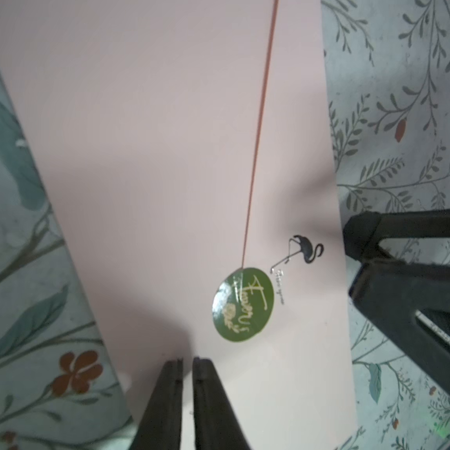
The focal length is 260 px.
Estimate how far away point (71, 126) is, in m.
0.070
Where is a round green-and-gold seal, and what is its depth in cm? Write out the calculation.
Pixel: (244, 304)
Edge pixels: (237, 341), (249, 267)
Size in the image = √((249 − 237)² + (341 − 267)²) = 75 px
True size ≈ 2.7 cm
Distance from the camera = focal length × true size / size in the image = 260 × 2.7 / 75 = 9.4 cm
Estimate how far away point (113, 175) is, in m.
0.076
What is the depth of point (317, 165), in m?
0.107
